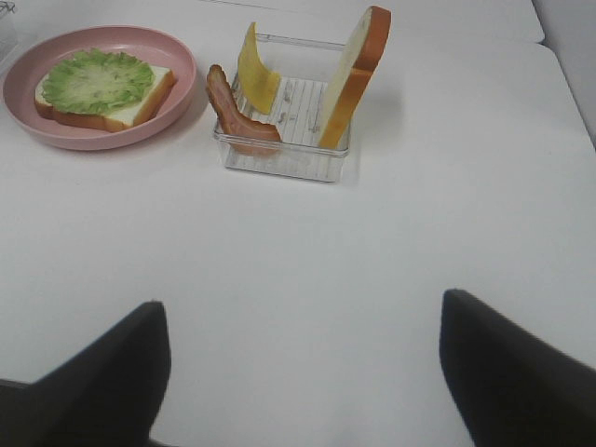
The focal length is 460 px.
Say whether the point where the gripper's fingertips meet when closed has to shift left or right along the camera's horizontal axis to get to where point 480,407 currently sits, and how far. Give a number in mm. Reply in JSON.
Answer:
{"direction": "right", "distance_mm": 39}

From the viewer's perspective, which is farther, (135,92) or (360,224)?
(135,92)

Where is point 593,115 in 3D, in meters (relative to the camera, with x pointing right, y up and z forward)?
(0.342, 0.105, 0.545)

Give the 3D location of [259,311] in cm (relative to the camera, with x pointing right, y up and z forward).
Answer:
(-3.2, -8.5, 37.9)

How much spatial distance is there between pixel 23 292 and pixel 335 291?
25.3 cm

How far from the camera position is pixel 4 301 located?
37.4 centimetres

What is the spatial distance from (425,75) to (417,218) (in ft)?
0.784

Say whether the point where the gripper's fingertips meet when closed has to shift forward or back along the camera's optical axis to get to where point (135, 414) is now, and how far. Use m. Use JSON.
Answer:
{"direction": "back", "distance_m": 0.023}

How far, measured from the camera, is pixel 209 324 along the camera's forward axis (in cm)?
37.0

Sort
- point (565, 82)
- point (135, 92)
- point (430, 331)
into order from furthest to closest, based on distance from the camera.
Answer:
point (565, 82), point (135, 92), point (430, 331)

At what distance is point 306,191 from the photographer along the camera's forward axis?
1.528ft

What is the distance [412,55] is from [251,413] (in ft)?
1.634

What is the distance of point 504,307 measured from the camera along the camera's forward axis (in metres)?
0.394

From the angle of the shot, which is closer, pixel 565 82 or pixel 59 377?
pixel 59 377

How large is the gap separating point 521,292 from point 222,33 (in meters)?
0.488

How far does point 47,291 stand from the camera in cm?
38.1

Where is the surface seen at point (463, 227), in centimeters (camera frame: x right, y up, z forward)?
(15.8, -2.0, 44.7)

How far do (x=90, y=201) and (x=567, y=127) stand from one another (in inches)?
20.87

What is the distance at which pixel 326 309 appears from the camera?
38.3 centimetres

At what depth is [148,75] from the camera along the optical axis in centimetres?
52.6

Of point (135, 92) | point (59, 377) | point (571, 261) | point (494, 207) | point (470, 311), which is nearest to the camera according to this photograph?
point (59, 377)

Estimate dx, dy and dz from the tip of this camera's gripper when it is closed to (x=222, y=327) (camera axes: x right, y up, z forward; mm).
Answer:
(-60, -64, 248)

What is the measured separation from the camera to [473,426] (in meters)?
0.104

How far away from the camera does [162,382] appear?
4.44 inches

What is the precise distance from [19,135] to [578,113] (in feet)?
2.092

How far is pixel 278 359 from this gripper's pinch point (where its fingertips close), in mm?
249

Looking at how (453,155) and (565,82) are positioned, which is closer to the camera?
(453,155)
